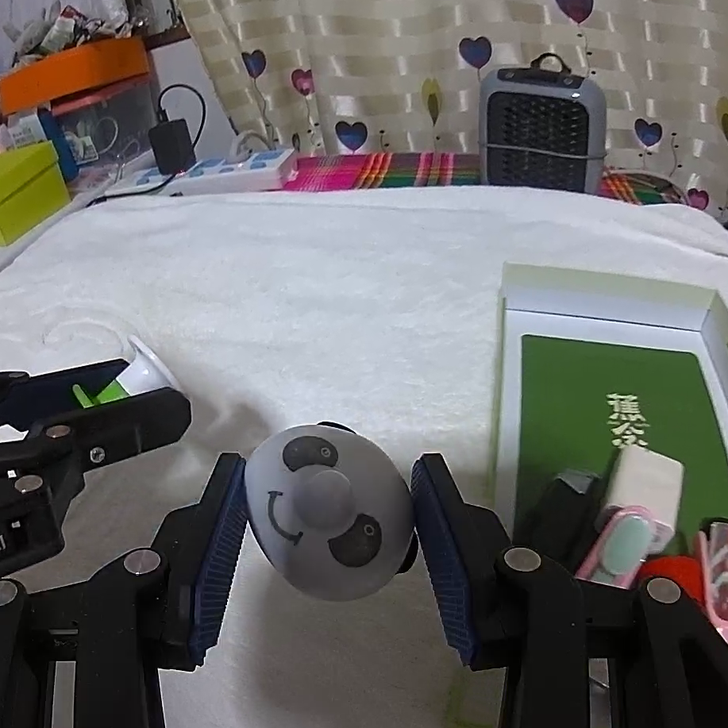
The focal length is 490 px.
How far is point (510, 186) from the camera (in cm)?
40.1
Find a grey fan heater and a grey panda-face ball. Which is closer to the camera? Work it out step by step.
Grey fan heater: at (542, 121), depth: about 35.7 cm
Grey panda-face ball: at (330, 505), depth: about 10.0 cm
Depths: 10.0 < 35.7
Closer to the camera: grey panda-face ball
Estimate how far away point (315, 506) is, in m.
0.100
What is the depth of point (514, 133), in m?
0.378
